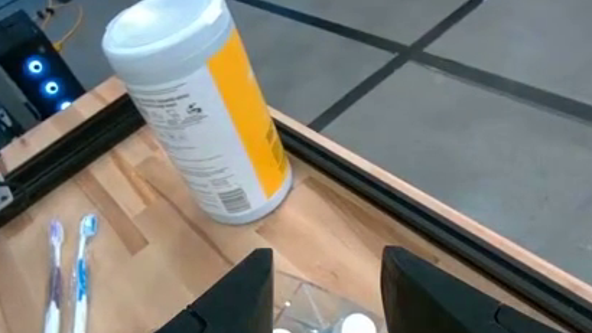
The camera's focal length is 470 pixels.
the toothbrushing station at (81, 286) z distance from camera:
48.0 centimeters
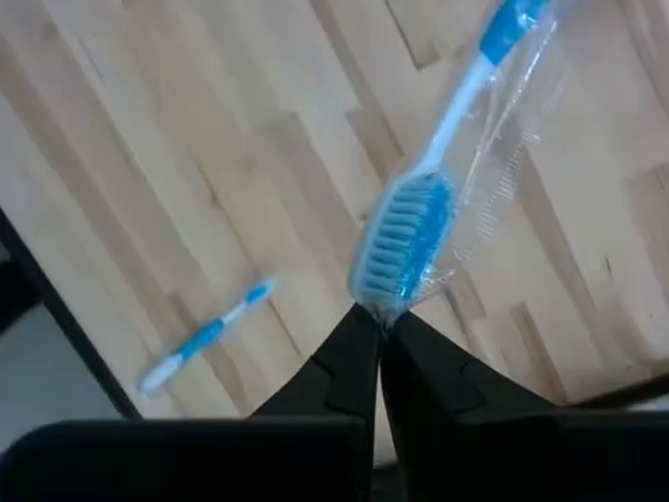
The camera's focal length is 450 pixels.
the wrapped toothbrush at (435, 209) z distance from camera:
9.8 centimeters
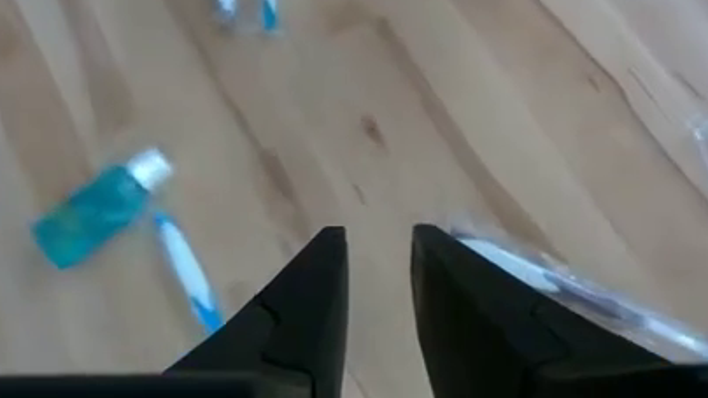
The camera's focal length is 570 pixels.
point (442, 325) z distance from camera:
9.6 centimeters
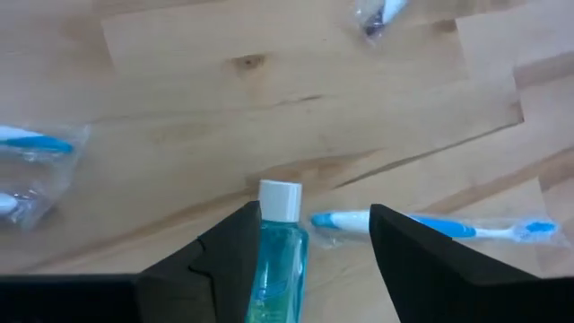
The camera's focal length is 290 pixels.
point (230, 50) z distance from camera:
16.0 centimeters
